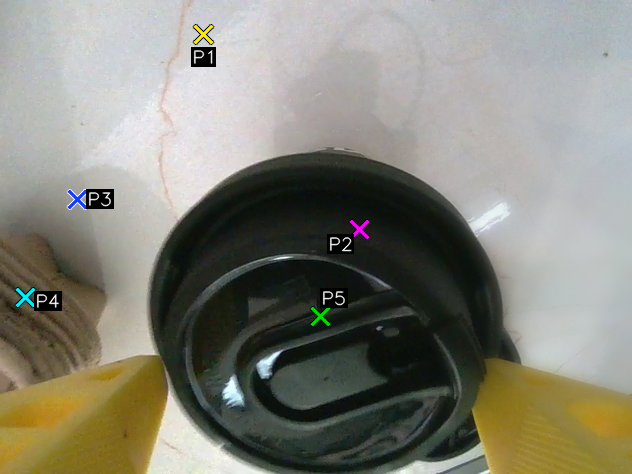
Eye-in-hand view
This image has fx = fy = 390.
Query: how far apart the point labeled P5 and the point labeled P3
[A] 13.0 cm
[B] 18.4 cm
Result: B
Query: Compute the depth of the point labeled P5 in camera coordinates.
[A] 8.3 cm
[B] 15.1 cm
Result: A
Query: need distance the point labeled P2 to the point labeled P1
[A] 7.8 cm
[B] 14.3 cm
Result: B
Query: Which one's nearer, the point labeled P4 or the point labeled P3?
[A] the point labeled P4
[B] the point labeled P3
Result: A
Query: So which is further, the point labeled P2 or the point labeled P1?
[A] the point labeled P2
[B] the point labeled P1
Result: B
